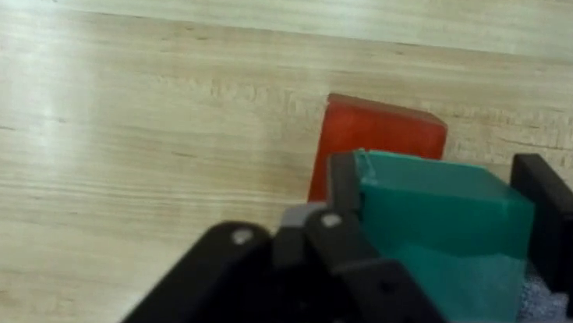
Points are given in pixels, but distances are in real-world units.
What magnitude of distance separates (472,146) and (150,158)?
159mm

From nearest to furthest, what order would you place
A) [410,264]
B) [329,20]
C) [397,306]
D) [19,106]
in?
[397,306], [410,264], [329,20], [19,106]

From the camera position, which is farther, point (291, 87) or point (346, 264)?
point (291, 87)

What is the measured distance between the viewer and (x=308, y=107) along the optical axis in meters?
0.278

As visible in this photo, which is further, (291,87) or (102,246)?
(102,246)

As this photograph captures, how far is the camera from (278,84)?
10.93 inches

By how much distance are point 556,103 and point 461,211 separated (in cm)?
14.6

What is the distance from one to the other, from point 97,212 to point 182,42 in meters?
0.097

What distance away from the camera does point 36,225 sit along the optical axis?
0.307m

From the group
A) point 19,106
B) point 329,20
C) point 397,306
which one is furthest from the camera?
point 19,106

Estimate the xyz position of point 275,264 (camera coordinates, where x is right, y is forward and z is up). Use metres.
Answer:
(-0.002, 0.117, -0.021)

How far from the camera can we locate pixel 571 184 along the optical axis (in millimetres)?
268

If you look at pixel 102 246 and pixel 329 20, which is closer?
pixel 329 20

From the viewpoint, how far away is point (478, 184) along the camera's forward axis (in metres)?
0.162

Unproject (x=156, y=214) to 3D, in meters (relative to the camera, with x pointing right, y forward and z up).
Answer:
(-0.065, 0.298, -0.026)

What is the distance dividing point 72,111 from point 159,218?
0.225ft

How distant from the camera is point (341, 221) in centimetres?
12.3

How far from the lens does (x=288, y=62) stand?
10.83 inches

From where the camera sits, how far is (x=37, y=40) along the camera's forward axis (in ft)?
0.945

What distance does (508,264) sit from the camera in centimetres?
14.9

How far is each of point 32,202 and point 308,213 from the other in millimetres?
213

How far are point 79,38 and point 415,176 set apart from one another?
196 millimetres

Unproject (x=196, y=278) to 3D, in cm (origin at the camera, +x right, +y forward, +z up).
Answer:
(-1.6, 10.6, -2.1)
